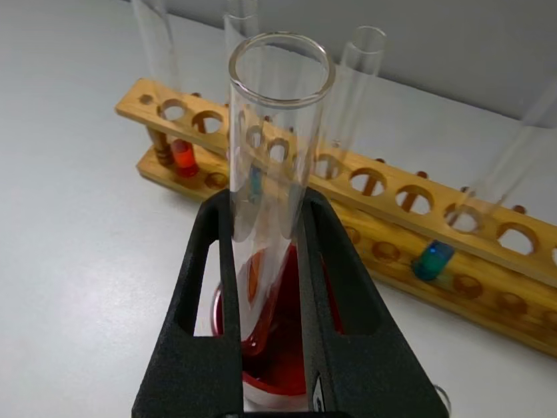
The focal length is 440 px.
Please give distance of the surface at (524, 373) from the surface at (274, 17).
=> 396 mm
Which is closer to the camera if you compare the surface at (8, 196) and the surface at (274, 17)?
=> The surface at (8, 196)
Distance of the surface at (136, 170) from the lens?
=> 390 mm
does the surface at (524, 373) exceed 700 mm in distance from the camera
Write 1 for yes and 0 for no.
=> 0
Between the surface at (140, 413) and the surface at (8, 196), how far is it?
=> 369 mm
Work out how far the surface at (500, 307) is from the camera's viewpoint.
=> 319 mm
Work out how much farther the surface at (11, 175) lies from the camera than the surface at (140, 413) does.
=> 306 mm
